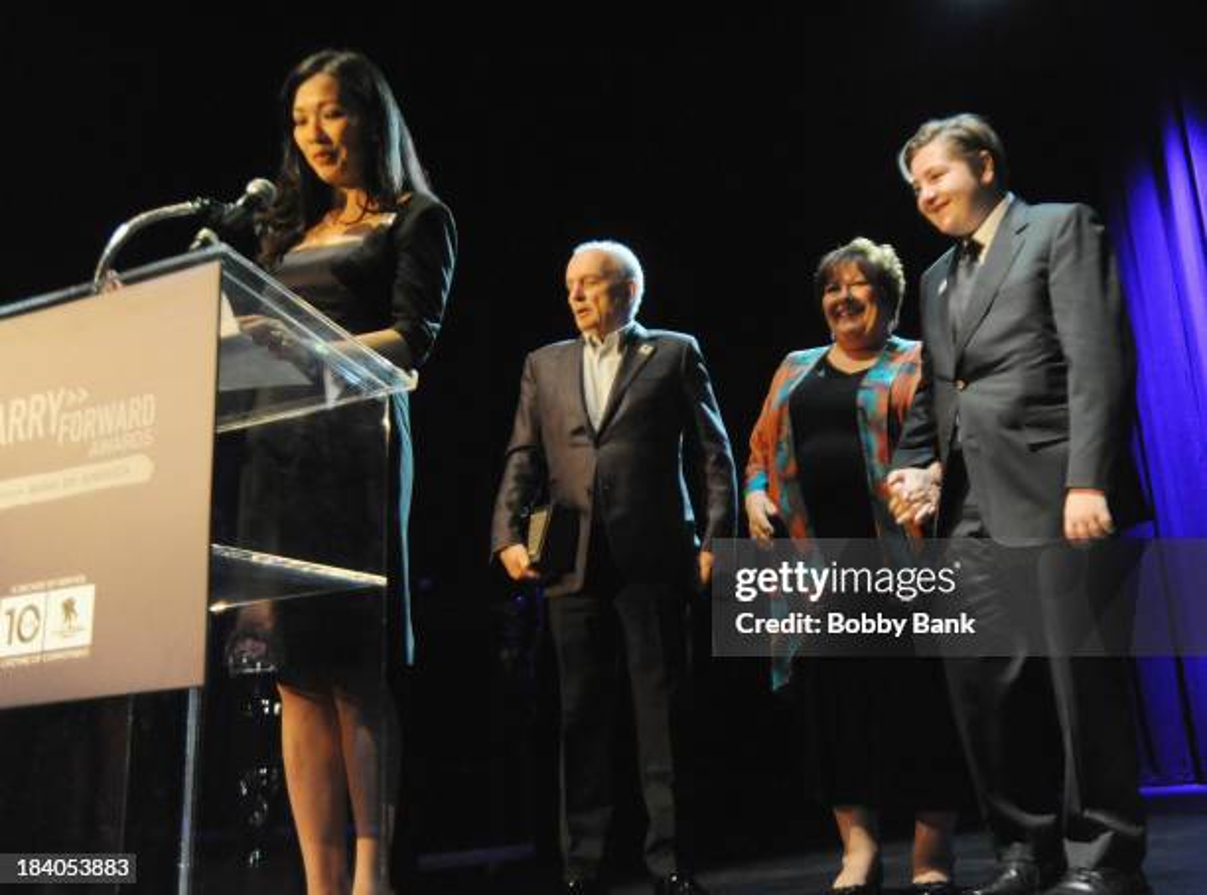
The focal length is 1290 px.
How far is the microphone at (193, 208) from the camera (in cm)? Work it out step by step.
Edges: (93, 272), (276, 185)
True span across the view ≈ 27.2 cm
Apparent span = √((276 − 93)² + (272 − 185)²) = 203 px
Distance = focal length × true span ÷ apparent span = 1290 × 27.2 ÷ 203 = 172.8 cm
